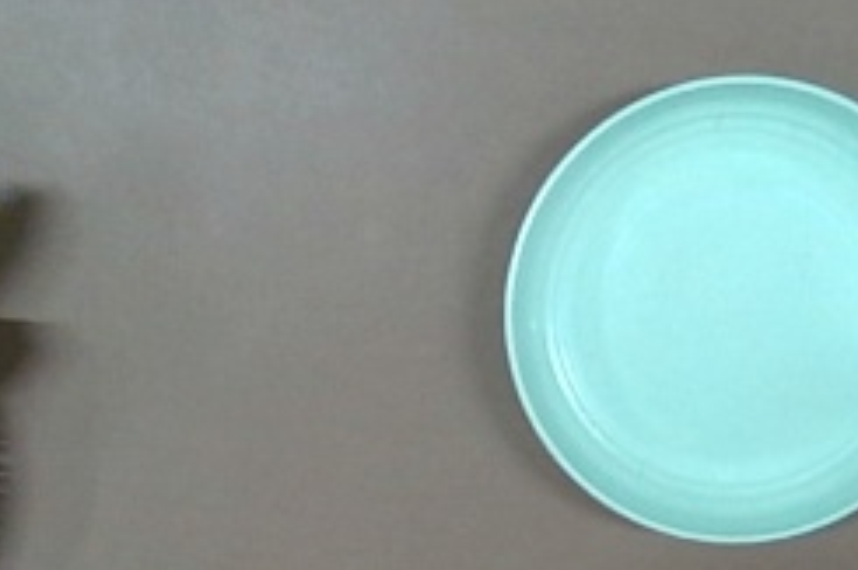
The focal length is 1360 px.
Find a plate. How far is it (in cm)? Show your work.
Pixel: (737, 316)
Endpoints: (740, 78), (740, 540)
Size in the image = 540 - 78 = 462 px
True size: about 19.8 cm
Depth = focal length * true size / size in the image = 1360 * 19.8 / 462 = 58.3 cm
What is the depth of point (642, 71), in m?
0.58
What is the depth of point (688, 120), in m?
0.58
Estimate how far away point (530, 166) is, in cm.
59.2
